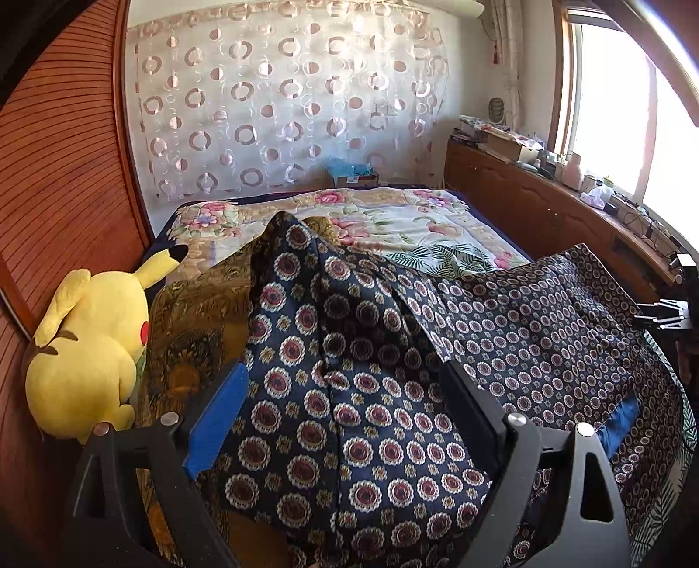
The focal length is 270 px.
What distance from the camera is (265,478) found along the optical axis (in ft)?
0.313

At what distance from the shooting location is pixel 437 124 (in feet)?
5.653

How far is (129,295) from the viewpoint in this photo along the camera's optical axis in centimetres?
41.4

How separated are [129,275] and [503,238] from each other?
50.86 inches

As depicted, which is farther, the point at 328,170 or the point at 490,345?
the point at 328,170

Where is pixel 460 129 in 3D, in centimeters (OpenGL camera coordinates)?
(93.6, 131.4, -171.5)

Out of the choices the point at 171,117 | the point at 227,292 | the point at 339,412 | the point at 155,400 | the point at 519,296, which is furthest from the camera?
the point at 171,117

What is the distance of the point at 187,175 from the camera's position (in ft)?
5.004

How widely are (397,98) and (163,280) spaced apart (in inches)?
73.73

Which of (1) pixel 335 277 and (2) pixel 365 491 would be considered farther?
(1) pixel 335 277

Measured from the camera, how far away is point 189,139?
137.3 centimetres

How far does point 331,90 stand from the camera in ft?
4.733

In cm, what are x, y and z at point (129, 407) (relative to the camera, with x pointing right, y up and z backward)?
(-33.3, -17.7, -29.5)

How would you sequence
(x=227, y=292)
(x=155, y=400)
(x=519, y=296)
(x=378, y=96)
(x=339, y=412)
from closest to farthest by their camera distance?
(x=339, y=412)
(x=155, y=400)
(x=227, y=292)
(x=519, y=296)
(x=378, y=96)

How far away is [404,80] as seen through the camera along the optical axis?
1.459 meters

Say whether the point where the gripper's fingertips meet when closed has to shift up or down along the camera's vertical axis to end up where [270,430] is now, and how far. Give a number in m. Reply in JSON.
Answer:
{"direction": "down", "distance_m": 0.029}

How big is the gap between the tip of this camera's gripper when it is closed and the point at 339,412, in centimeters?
2.7

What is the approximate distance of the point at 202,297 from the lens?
0.674 feet

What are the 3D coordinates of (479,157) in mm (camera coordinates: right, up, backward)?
(995, 1000, -1602)

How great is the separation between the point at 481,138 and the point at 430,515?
2143 millimetres

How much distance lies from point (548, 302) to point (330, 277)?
0.953ft

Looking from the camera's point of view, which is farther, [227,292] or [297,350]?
[227,292]

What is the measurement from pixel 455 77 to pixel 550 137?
86.7 cm

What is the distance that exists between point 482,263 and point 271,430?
839 millimetres

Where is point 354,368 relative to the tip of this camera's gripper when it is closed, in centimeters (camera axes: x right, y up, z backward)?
(0.8, -1.0, -3.0)

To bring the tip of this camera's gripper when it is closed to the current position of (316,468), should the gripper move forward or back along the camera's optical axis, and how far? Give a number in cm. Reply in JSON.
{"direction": "back", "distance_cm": 2.7}

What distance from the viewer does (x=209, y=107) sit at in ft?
4.209
